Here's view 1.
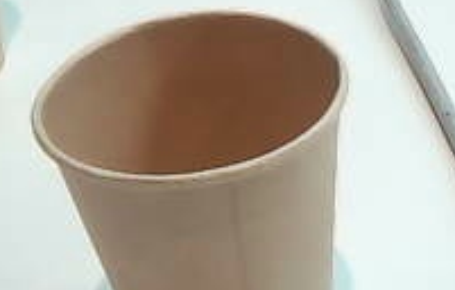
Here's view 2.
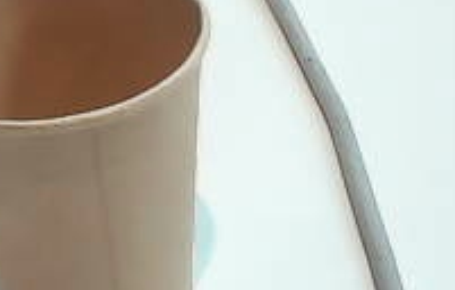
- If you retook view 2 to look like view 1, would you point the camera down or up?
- up
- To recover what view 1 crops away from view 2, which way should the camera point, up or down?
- down
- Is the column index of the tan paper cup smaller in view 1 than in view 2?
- no
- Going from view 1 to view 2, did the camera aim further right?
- yes
